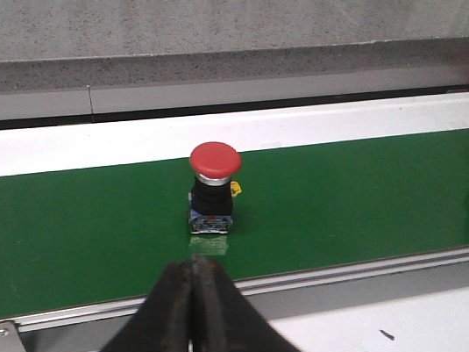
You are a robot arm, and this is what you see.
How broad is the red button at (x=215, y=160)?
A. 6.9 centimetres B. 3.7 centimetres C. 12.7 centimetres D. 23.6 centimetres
B. 3.7 centimetres

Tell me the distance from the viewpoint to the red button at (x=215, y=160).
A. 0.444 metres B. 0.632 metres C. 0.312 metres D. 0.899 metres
C. 0.312 metres

